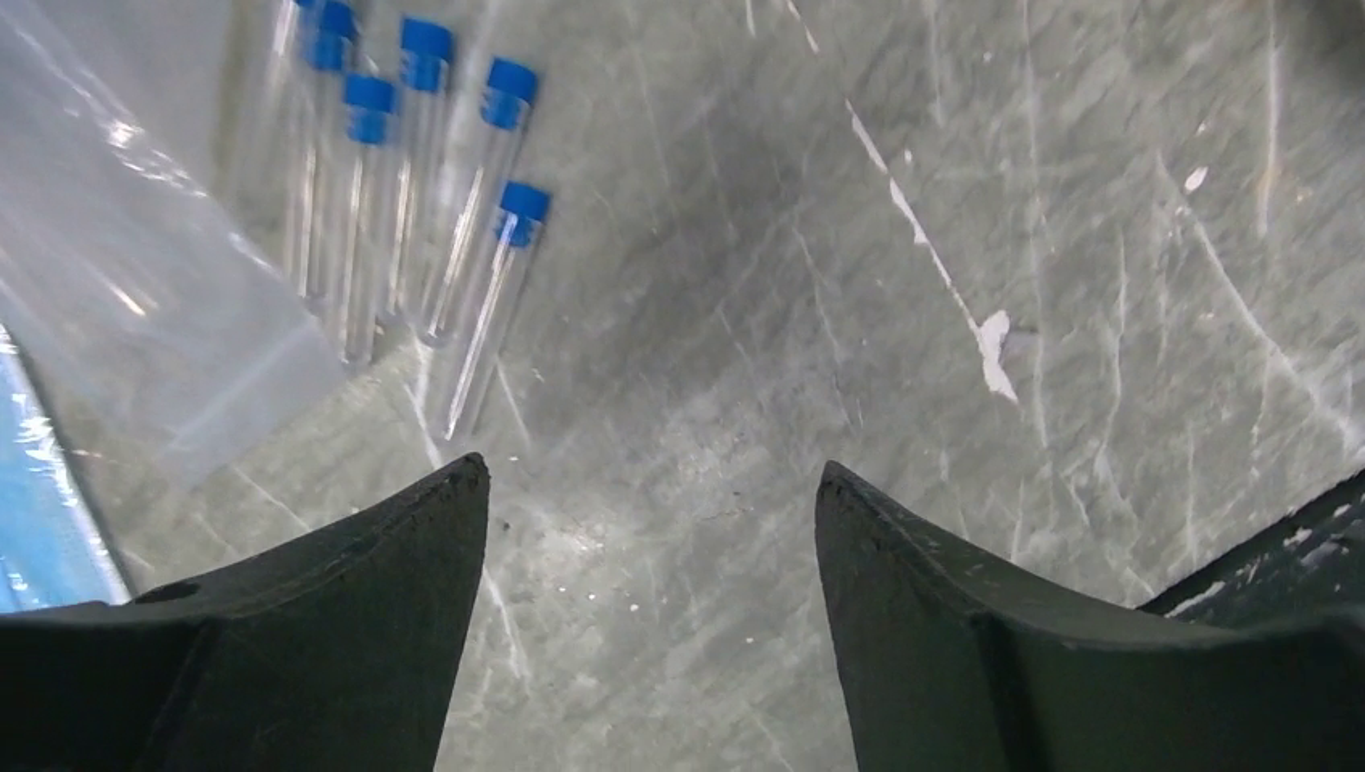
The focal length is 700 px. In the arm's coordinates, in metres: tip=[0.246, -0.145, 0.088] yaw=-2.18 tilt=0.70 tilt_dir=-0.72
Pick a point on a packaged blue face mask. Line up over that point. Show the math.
Packaged blue face mask: at (58, 570)
Going straight down, the gripper lands at: (640, 396)
Gap right in the picture ≈ -0.188 m
Gap up in the picture ≈ -0.056 m
Picture right, in the arm's axes = (cos(yaw), sin(yaw)) = (cos(-2.18), sin(-2.18)) = (-0.572, -0.820)
Picture up, in the arm's axes = (-sin(yaw), cos(yaw)) = (0.820, -0.572)
Move = gap right · picture right + gap up · picture up = -0.188 · (-0.572, -0.820) + (-0.056) · (0.820, -0.572) = (0.062, 0.186) m
Goal = tip + move = (0.246, -0.145) + (0.062, 0.186) = (0.308, 0.041) m
Distance to move = √(0.062² + 0.186²) = 0.196 m
Lined up to begin with (within 0.02 m)? 0.196 ≥ 0.02, so no
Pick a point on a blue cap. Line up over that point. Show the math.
Blue cap: at (372, 95)
Going straight down, the gripper lands at: (640, 396)
Gap right in the picture ≈ -0.073 m
Gap up in the picture ≈ 0.088 m
Picture right, in the arm's axes = (cos(yaw), sin(yaw)) = (cos(-2.18), sin(-2.18)) = (-0.572, -0.820)
Picture up, in the arm's axes = (-sin(yaw), cos(yaw)) = (0.820, -0.572)
Move = gap right · picture right + gap up · picture up = -0.073 · (-0.572, -0.820) + 0.088 · (0.820, -0.572) = (0.114, 0.010) m
Goal = tip + move = (0.246, -0.145) + (0.114, 0.010) = (0.360, -0.135) m
Distance to move = √(0.114² + 0.010²) = 0.114 m
Lined up to begin with (within 0.02 m)? 0.114 ≥ 0.02, so no
